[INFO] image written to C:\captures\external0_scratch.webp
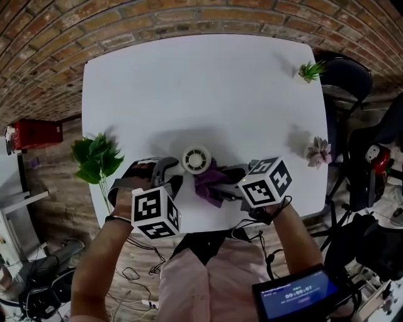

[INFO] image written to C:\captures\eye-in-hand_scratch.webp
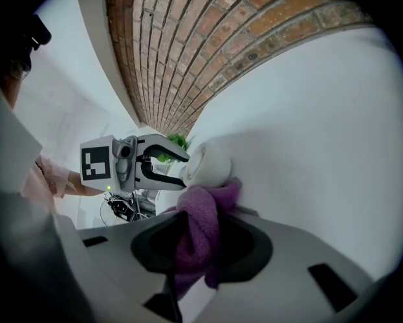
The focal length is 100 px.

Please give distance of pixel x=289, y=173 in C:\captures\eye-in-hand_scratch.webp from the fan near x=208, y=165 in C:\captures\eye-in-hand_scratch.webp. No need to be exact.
9 centimetres
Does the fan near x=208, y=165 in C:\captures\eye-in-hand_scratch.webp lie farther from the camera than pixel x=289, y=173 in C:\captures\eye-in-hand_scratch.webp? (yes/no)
Yes
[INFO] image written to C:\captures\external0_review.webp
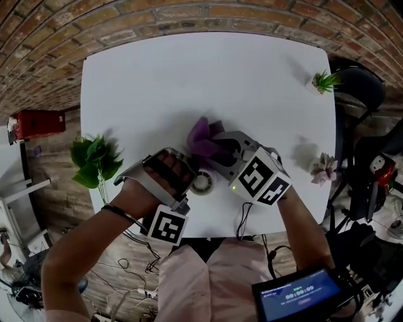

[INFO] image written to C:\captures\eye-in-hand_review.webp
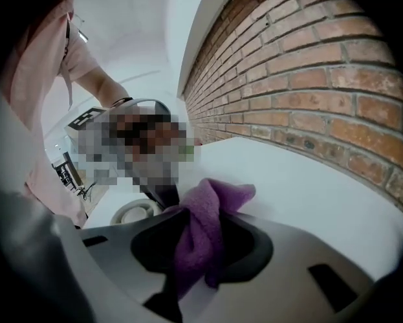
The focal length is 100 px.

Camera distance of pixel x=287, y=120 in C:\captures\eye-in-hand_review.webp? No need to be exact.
23 centimetres
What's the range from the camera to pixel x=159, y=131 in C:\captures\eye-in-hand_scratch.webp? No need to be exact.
187 centimetres
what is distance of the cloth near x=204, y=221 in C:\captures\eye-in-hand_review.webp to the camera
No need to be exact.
8 centimetres
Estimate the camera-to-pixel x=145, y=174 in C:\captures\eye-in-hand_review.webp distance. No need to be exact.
8 centimetres
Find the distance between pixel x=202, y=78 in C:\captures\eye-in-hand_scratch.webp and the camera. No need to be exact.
37 centimetres
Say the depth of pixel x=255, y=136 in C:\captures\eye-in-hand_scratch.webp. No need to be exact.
13 centimetres
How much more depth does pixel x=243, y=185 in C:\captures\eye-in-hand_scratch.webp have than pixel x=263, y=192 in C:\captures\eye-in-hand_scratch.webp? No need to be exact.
2 centimetres
